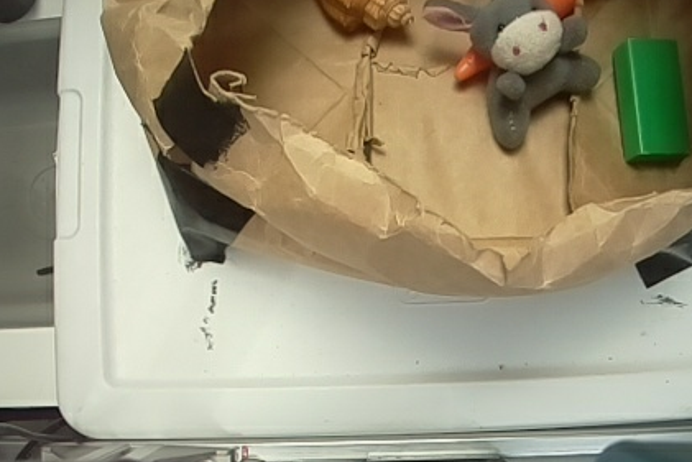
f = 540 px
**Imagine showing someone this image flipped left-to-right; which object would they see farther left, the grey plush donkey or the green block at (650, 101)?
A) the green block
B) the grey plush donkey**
A) the green block

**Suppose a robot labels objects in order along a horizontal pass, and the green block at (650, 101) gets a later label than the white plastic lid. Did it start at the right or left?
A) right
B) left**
B) left

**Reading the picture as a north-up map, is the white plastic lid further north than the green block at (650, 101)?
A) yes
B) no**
B) no

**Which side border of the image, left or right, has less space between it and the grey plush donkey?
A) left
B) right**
B) right

